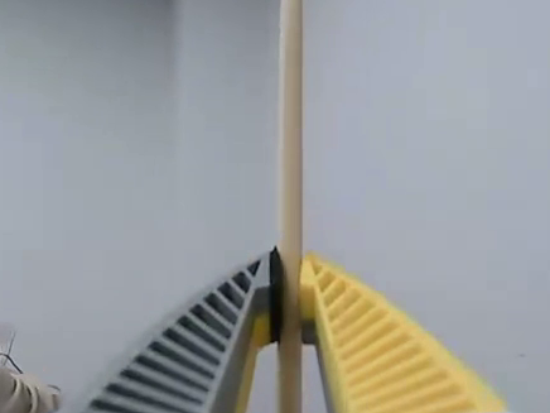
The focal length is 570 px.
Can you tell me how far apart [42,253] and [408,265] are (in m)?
1.064

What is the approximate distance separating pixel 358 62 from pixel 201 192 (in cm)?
60.4

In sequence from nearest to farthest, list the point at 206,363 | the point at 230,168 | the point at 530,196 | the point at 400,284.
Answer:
the point at 206,363, the point at 530,196, the point at 400,284, the point at 230,168

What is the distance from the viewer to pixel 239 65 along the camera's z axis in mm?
1641

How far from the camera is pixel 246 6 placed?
1675 mm

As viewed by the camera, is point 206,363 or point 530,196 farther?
point 530,196

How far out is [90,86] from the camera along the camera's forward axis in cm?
172.1

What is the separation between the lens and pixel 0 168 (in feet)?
5.356

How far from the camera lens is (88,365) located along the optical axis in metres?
1.607

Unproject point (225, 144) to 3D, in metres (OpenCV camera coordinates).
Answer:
(-0.139, -0.172, 1.598)

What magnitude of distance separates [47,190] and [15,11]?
543 millimetres

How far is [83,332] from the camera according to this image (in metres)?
1.616

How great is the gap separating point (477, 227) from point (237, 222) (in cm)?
81.2

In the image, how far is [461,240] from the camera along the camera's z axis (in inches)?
34.73

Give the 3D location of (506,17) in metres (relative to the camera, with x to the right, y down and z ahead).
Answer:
(0.333, -0.272, 0.793)

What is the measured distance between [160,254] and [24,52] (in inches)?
27.93

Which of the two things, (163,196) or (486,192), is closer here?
(486,192)

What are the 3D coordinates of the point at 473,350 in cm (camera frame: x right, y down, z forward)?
(29.7, 21.4, 86.0)

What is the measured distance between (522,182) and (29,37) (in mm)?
1488

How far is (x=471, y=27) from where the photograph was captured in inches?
33.85

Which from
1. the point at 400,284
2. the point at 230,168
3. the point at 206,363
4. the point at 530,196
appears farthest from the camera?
the point at 230,168

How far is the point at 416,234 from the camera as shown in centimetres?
98.3

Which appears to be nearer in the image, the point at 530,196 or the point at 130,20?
the point at 530,196
